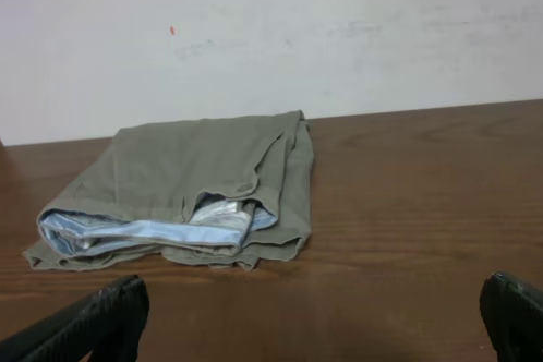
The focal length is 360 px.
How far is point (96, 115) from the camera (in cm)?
61.0
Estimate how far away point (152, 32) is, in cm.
54.8
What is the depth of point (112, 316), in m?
0.079
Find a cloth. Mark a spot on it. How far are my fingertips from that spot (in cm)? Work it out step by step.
Where the fingertips would meet: pixel (312, 291), depth ≈ 9.5 cm
Cloth: pixel (128, 214), depth ≈ 34.5 cm
Ahead = object depth - fingertip depth = 34.5 - 9.5 = 25.0 cm
Right of the fingertips ≈ -18.3 cm
Down from the fingertips ≈ 1.3 cm
Distance = sqrt(ahead^2 + right^2 + down^2) = sqrt(25.0^2 + (-18.3)^2 + 1.3^2) = 31.0 cm
